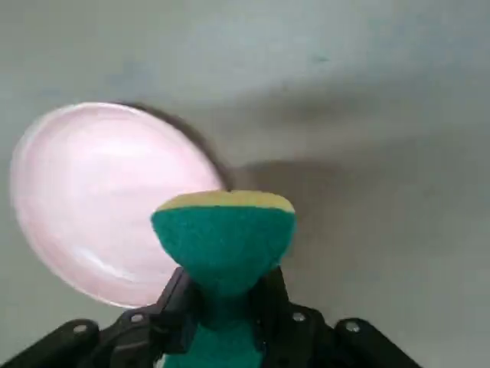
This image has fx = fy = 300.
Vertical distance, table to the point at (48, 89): 0.0 inches.
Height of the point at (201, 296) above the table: 5.5 inches.
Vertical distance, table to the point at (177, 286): 5.7 inches.
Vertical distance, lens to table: 9.4 inches.
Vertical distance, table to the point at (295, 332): 6.6 inches.
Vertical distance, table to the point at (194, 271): 5.5 inches.
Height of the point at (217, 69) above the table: 0.0 inches.
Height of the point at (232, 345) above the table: 5.7 inches.
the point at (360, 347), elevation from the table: 6.7 inches.
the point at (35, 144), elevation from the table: 0.7 inches.
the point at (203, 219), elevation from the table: 5.2 inches.
